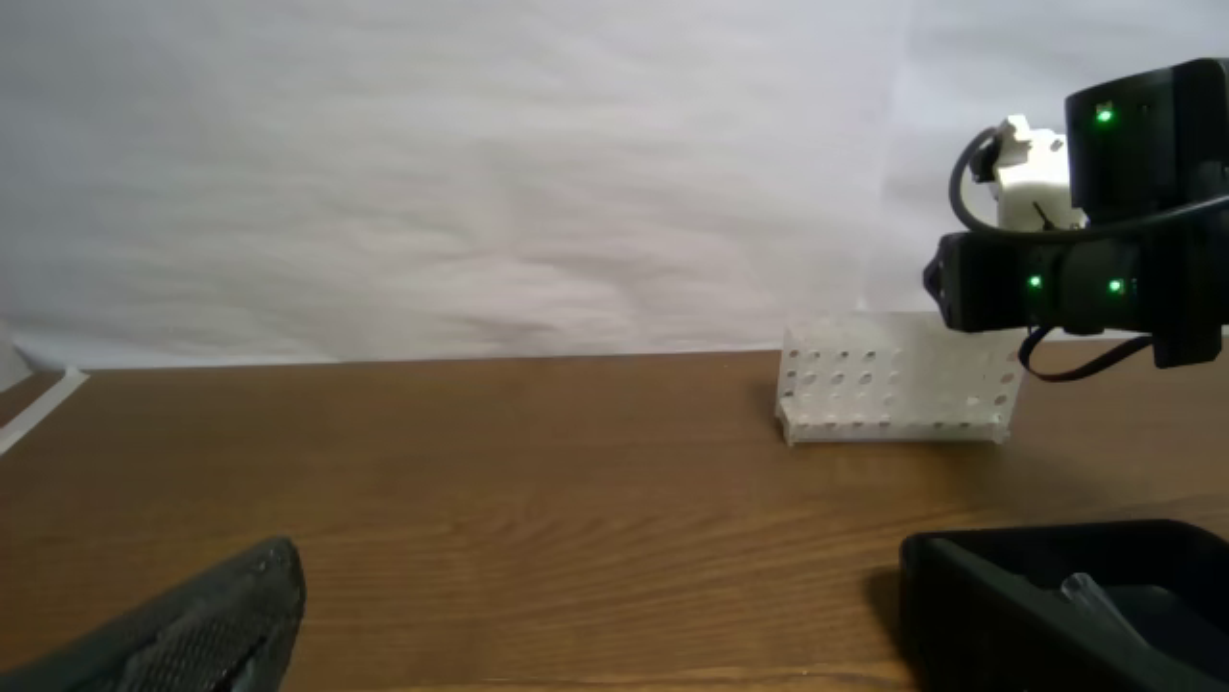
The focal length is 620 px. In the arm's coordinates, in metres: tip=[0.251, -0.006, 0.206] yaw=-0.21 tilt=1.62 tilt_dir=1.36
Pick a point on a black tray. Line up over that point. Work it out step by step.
Black tray: at (963, 616)
Spot straight below the gripper: below the picture
Error right in the picture ≈ 0.048 m
Error up in the picture ≈ -0.012 m, after correcting for the viewing angle (in raw pixels, the point is above the landing spot)
Picture right, in the arm's axes = (cos(yaw), sin(yaw)) = (cos(-0.21), sin(-0.21)) = (0.978, -0.208)
Picture up, in the arm's axes = (-sin(yaw), cos(yaw)) = (0.208, 0.978)
Move = error right · picture right + error up · picture up = 0.048 · (0.978, -0.208) + (-0.012) · (0.208, 0.978) = (0.044, -0.022) m
New position = tip + move = (0.251, -0.006) + (0.044, -0.022) = (0.295, -0.028) m
Length of the move = √(0.044² + (-0.022)²) = 0.049 m
Already lined up (within 0.02 m)? 0.049 ≥ 0.02, so no
